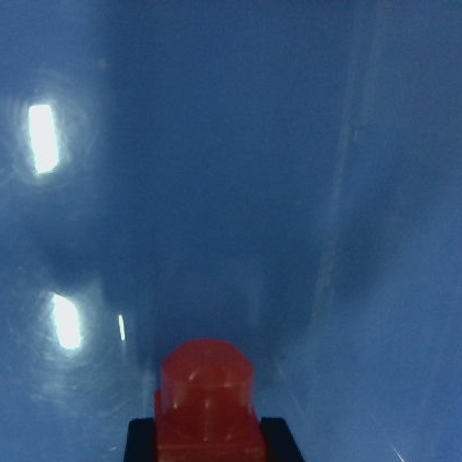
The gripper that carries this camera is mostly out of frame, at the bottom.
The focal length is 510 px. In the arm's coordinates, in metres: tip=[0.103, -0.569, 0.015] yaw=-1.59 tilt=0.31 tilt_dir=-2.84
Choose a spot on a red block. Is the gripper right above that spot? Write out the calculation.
Red block: pixel (210, 438)
Where the gripper would land: (206, 450)
Gap right in the image ≈ -0.002 m
Gap up in the image ≈ 0.019 m
Image right, in the arm's axes = (cos(yaw), sin(yaw)) = (cos(-1.59), sin(-1.59)) = (-0.019, -1.000)
Image up, in the arm's axes = (-sin(yaw), cos(yaw)) = (1.000, -0.019)
Move = gap right * image right + gap up * image up = -0.002 * (-0.019, -1.000) + 0.019 * (1.000, -0.019) = (0.019, 0.002) m
Target = tip + move = (0.103, -0.569) + (0.019, 0.002) = (0.122, -0.567) m
Length of the move = sqrt(0.019^2 + 0.002^2) = 0.019 m
Lined up (within 0.02 m)? 0.019 < 0.02, so yes
